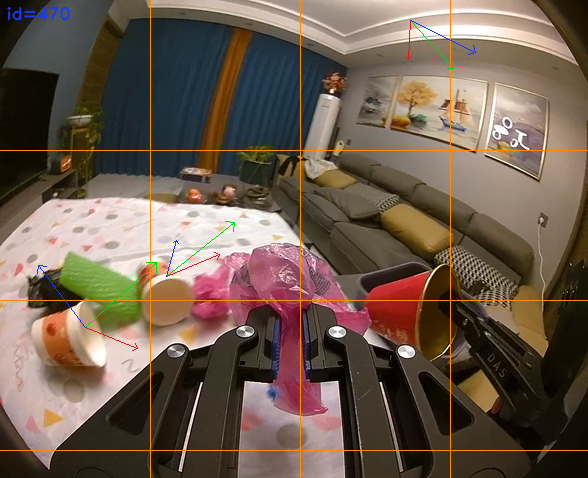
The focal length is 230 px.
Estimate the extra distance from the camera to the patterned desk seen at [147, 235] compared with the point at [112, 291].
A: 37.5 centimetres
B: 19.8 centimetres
B
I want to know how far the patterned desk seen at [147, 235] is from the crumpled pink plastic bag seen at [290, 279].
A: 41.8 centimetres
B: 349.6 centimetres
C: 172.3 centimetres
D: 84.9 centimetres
A
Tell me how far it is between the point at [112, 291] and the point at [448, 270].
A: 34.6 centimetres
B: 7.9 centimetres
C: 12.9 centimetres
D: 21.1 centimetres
A
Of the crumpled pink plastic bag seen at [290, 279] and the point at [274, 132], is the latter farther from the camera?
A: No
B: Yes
B
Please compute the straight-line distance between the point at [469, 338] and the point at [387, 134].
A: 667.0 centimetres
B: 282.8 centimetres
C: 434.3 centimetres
B
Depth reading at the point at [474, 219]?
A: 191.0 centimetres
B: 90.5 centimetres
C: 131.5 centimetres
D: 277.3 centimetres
C
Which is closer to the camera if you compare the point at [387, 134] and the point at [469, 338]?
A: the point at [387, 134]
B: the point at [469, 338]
B
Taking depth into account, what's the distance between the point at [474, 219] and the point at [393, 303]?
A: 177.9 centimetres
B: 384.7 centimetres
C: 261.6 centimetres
A
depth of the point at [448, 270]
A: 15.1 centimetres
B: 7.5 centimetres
A
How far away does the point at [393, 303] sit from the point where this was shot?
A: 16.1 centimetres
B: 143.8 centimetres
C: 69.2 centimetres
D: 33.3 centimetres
A
